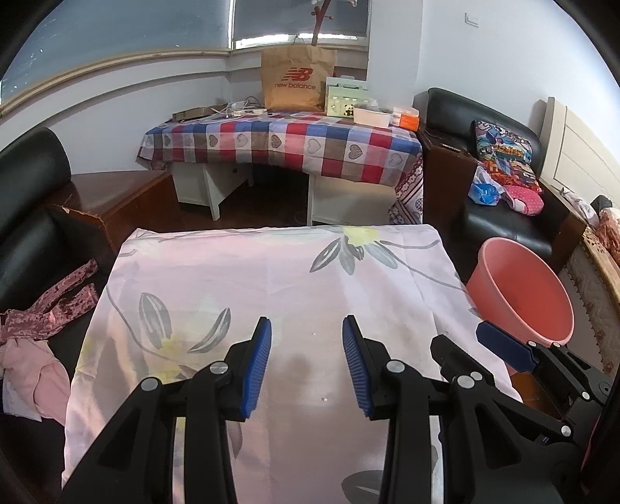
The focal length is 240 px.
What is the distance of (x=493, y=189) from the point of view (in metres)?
0.715

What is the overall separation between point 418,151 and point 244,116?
758 mm

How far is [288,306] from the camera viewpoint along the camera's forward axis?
0.851 ft

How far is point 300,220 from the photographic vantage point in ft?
4.044

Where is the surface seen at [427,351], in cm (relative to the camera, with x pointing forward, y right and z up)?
(21.9, 12.7, -9.4)

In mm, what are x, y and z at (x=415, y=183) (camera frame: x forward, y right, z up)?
(734, 371, 276)

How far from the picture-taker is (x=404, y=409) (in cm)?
5.6

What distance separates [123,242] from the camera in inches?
12.64

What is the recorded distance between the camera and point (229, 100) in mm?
1452

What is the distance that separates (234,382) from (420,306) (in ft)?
0.802

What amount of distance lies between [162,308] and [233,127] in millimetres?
840

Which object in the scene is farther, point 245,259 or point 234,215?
point 234,215

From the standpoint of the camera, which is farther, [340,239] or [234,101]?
[234,101]

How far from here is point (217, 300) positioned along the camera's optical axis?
0.259 m

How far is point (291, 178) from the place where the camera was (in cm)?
151.3

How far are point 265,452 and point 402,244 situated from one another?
0.305 metres

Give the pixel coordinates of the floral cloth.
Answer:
[294, 365]

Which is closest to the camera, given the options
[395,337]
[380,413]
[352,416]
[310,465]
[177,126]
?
[380,413]

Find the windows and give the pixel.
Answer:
(298, 19)
